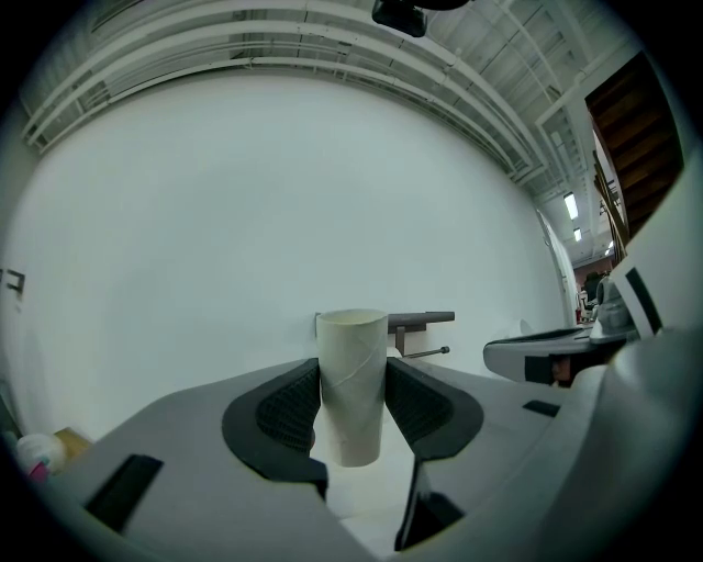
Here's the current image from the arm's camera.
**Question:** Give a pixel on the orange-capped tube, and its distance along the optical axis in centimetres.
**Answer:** I don't see an orange-capped tube.

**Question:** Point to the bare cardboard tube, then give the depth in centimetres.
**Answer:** (x=353, y=340), 9.6 centimeters

